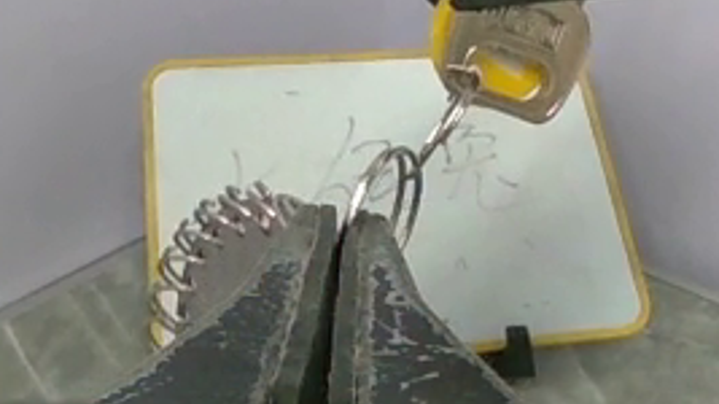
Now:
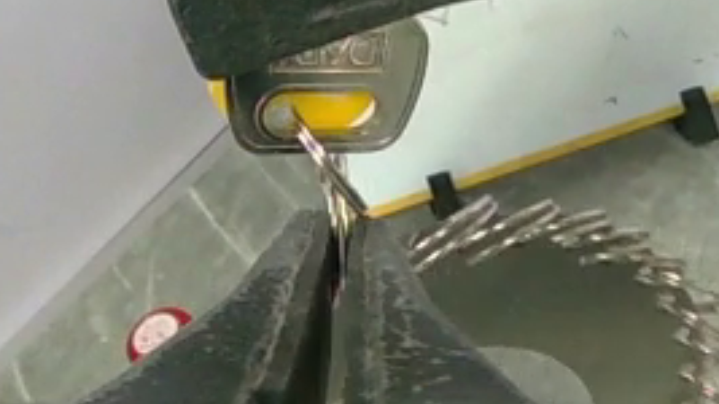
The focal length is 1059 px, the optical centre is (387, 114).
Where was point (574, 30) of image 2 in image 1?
[423, 252]
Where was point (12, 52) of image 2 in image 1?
out of view
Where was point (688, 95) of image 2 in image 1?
[512, 331]
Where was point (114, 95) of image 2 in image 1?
out of view
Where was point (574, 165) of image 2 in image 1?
hidden
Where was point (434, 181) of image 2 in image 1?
hidden
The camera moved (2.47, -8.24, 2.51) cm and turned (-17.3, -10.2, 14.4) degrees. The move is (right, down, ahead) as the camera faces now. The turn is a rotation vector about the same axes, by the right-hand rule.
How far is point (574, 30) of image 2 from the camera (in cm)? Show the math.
Same point in image 1: (423, 252)
Lens distortion: small
Corrected for the turn = (423, 252) rotated by (17.3, 10.2, -14.4) degrees = (609, -107)
Disparity in y = -107 − 30 = -137 px
Pixels from centre = -107 − 114 = -221 px
Depth = (focal length × move down − pixels from centre × move ahead) ÷ disparity = (1059 × (-8.24) − (-221) × 2.51) ÷ (-137) = (-8726.16 − (-554.71)) ÷ (-137) = -8171.45 ÷ (-137) = 59.6 cm
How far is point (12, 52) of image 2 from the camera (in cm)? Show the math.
Same point in image 1: out of view, so can't triangulate
Depth by eye ≈ 60.3 cm
